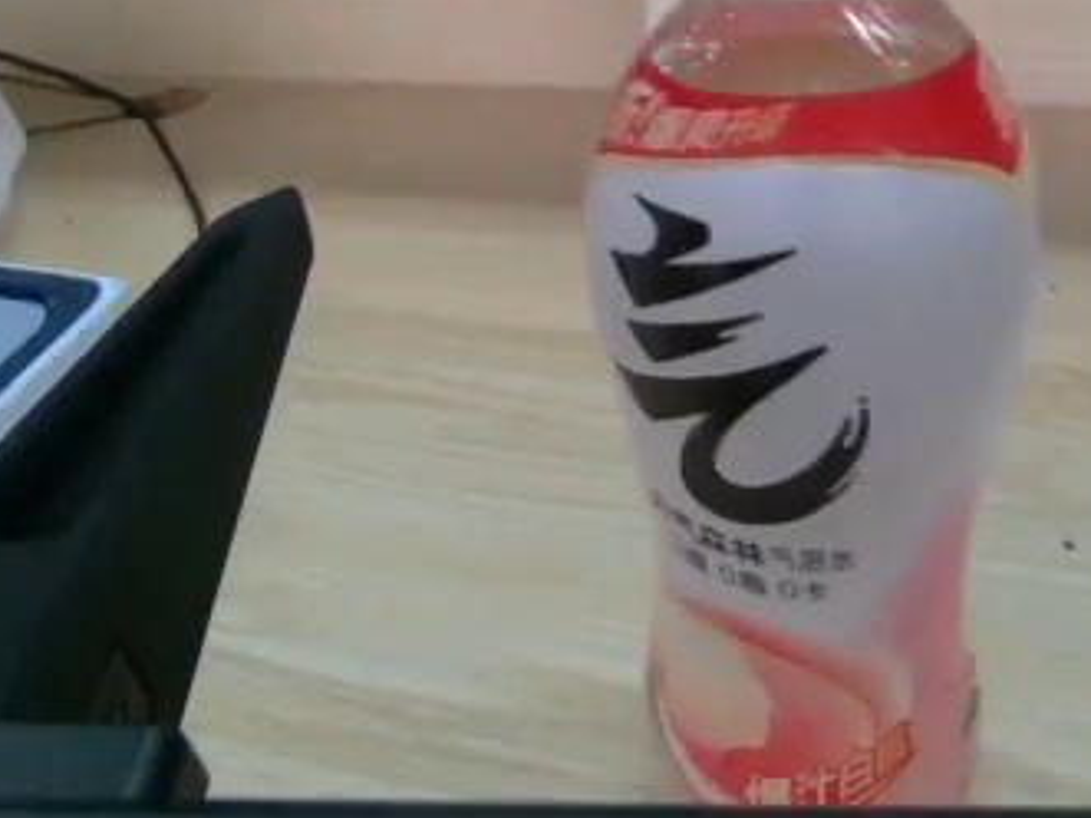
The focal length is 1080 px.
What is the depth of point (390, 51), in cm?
62.4
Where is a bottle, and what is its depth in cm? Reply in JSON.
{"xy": [809, 268], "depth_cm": 13.0}
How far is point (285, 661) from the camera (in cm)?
28.6
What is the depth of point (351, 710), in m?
0.271
